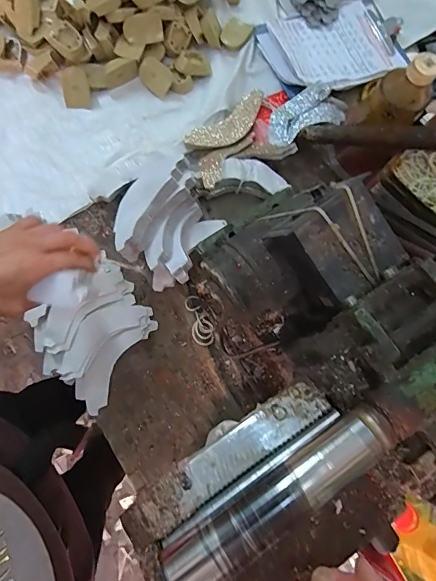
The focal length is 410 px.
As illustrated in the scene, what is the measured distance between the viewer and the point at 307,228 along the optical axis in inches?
13.97

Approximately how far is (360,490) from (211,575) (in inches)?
5.11

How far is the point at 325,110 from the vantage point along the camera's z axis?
1.914 feet

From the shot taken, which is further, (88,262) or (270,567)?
(88,262)

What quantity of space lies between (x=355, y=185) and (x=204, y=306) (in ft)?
0.865

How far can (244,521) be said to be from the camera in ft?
0.924

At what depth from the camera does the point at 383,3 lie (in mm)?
674

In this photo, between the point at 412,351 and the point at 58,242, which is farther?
the point at 58,242

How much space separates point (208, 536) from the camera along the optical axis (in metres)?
0.281

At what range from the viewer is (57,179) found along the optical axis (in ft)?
1.866

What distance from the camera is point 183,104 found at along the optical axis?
2.018ft

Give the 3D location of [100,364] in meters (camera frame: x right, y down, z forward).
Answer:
(-0.154, 0.095, 0.526)

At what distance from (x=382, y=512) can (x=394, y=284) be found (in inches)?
6.98

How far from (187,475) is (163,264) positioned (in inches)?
10.05

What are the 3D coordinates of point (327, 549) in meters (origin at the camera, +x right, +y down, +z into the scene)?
(0.080, 0.191, 0.319)

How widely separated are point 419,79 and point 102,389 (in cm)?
52.7

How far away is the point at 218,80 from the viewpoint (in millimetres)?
616

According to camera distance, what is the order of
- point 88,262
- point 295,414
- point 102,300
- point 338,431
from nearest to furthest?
point 338,431 → point 295,414 → point 88,262 → point 102,300

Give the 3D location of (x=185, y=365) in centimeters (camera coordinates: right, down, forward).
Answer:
(-4.5, 9.8, 54.5)

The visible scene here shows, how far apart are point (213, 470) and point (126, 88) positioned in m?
0.566

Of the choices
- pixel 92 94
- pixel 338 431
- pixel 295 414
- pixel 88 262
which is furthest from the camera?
pixel 92 94

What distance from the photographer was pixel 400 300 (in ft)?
1.167
